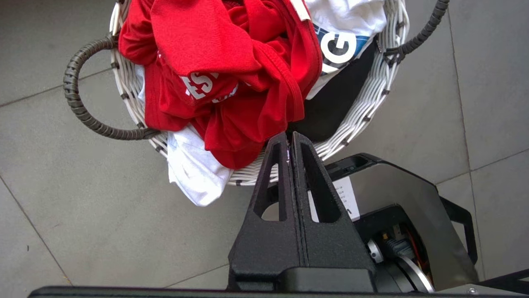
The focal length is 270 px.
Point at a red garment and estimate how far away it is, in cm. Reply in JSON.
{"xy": [230, 59], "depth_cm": 22.2}
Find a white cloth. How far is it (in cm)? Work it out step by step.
Location: (201, 176)
Endpoints: (167, 139), (219, 196)
Apparent span = √((219 − 167)² + (196 − 139)²) = 77 px
Actual span ≈ 10.2 cm
Distance = focal length × actual span ÷ apparent span = 270 × 10.2 ÷ 77 = 35.8 cm
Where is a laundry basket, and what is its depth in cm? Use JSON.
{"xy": [394, 49], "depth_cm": 34.1}
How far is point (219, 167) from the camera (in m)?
0.357
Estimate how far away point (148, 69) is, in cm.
31.7
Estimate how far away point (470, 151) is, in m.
0.786
